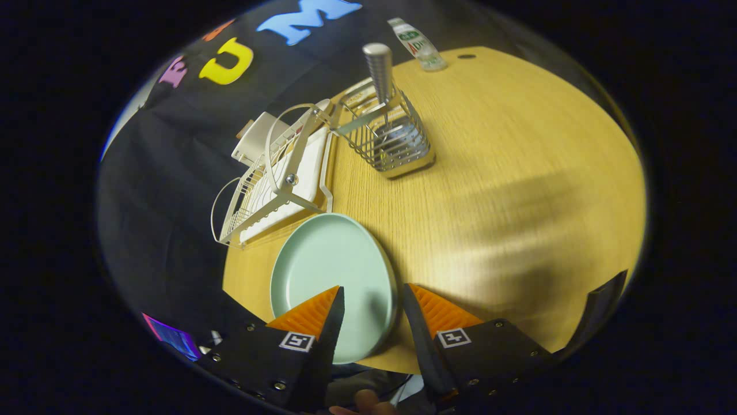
**Question:** In this picture, how far from the camera is the tabletop located at (x=506, y=190) (centimetres)? Format: JSON
**Answer:** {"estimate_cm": 14.1}

**Question:** What depth would a depth sensor at the camera report for the surface at (x=315, y=253) (centimetres)? Format: JSON
**Answer:** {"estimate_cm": 23.9}

**Question:** I need to know which is nearer the camera, the surface at (x=326, y=132) or the surface at (x=345, y=217). Format: JSON
**Answer:** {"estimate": "surface at (x=345, y=217)"}

**Question:** Please tell me the depth of the surface at (x=395, y=231) as seen from the camera. I need it in centimetres. Format: JSON
**Answer:** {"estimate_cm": 19.2}

**Question:** Distance between the tabletop located at (x=506, y=190) and the surface at (x=405, y=339) please
I need it in centimetres. Format: JSON
**Answer:** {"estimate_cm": 18.3}

